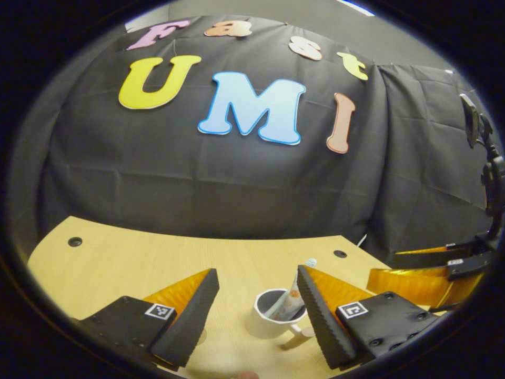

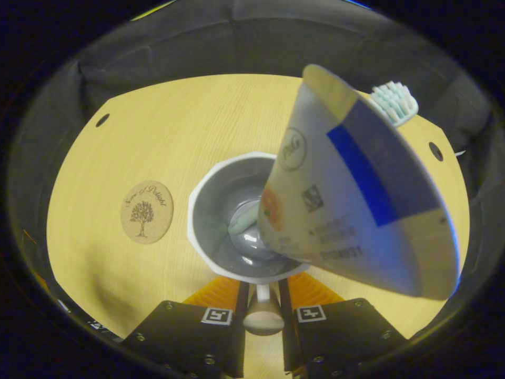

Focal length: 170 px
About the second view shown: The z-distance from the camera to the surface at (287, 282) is 10.0 centimeters.
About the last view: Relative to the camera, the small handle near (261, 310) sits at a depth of 7.2 centimeters.
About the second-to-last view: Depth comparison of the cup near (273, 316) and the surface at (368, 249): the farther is the surface at (368, 249).
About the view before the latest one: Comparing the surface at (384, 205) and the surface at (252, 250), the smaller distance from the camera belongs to the surface at (252, 250).
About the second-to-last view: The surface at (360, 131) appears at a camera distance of 73.0 centimeters.
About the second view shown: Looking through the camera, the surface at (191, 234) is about 8.5 centimeters away.
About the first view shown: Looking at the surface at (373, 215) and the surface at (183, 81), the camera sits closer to the surface at (183, 81).
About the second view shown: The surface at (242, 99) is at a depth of 24.1 centimeters.
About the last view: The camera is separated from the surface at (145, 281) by 15.1 centimeters.
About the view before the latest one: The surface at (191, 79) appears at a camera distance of 52.0 centimeters.
